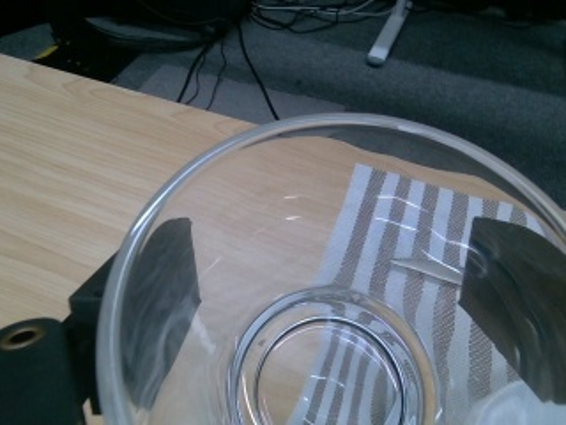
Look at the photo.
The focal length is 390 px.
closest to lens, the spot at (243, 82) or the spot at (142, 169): The spot at (142, 169).
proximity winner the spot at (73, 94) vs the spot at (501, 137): The spot at (73, 94).
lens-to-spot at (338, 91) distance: 1.43 meters.
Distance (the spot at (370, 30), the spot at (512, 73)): 0.61 meters.
